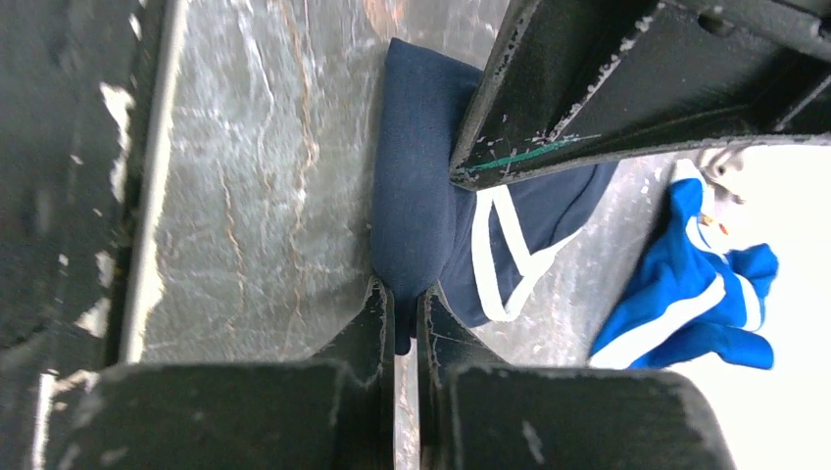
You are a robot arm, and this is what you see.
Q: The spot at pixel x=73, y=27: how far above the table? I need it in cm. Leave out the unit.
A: 0.0
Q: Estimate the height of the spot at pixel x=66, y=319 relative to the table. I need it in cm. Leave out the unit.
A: 0.0
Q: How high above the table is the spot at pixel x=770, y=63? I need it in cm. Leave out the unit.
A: 9.2
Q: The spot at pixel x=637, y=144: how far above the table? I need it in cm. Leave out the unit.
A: 7.0
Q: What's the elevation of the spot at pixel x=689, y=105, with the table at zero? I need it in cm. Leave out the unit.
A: 7.9
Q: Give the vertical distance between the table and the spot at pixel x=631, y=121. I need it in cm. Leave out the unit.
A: 6.8
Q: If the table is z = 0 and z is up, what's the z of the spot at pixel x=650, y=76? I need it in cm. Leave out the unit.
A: 7.3
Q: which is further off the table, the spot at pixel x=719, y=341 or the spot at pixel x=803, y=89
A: spot at pixel x=803, y=89
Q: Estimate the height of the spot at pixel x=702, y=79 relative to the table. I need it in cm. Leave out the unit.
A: 8.2
